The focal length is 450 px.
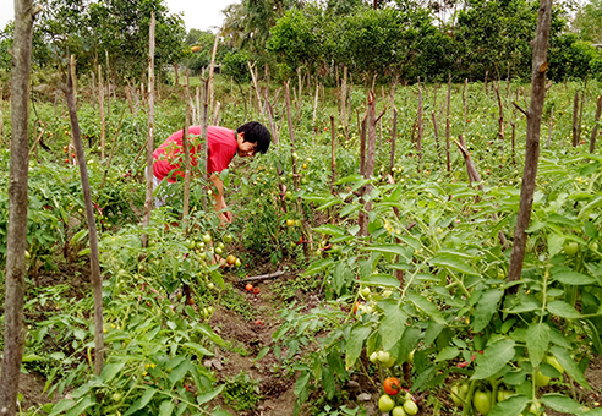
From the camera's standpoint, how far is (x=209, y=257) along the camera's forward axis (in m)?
2.24

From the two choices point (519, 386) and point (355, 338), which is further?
point (355, 338)

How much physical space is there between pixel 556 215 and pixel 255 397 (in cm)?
179

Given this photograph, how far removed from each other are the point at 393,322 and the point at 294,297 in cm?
227

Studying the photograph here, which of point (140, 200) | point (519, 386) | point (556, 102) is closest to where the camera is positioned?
point (519, 386)

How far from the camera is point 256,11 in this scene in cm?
2269

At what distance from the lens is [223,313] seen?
3.02 metres

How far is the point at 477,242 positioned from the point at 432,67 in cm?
1724

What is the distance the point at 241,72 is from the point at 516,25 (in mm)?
11277

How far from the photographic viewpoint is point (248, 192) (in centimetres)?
374

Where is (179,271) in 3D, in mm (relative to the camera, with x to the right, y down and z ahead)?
(-533, 275, 1981)

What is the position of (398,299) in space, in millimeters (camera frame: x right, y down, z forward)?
(243, 228, 1143)

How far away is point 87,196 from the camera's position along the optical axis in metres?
1.04

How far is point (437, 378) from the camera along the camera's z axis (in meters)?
1.22

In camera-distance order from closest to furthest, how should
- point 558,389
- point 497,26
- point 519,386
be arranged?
point 519,386, point 558,389, point 497,26

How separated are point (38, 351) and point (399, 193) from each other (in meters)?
1.94

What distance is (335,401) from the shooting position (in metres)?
2.13

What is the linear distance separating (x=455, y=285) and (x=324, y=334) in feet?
4.77

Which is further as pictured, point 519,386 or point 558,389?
point 558,389

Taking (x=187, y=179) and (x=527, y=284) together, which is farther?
(x=187, y=179)

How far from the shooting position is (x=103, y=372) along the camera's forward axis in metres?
1.15

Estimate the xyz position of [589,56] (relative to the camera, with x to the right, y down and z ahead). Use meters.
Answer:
(9.85, -5.18, 15.61)

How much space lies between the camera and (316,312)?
60.5 inches
